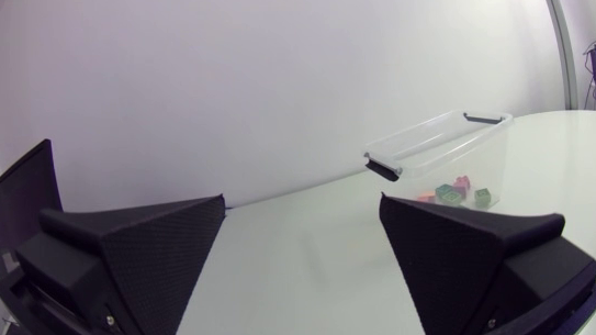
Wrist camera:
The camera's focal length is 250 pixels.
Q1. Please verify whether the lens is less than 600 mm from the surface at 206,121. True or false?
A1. false

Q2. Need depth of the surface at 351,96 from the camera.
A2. I'd estimate 749 mm.

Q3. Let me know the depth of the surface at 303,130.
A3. It's about 782 mm away.

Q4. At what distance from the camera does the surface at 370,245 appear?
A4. Roughly 463 mm from the viewpoint.

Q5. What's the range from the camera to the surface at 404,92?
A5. Depth: 746 mm.

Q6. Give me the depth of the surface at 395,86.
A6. Its depth is about 739 mm.

